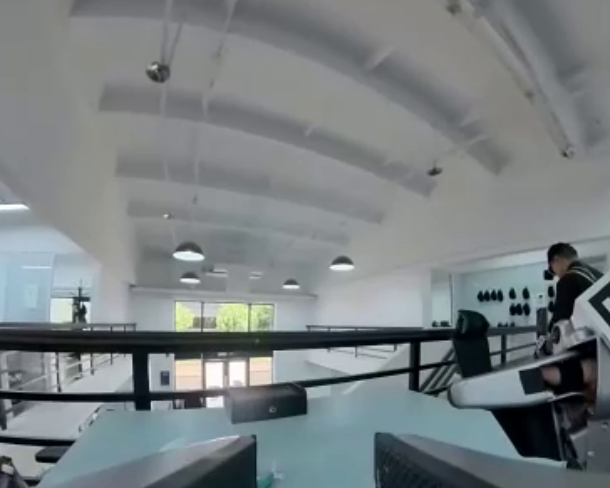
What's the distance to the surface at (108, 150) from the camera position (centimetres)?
363
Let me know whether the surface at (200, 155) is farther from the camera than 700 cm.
No
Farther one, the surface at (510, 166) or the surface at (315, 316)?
surface at (315, 316)
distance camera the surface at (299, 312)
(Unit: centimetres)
643
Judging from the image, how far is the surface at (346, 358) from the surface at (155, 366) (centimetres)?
478
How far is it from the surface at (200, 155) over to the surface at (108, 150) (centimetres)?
151
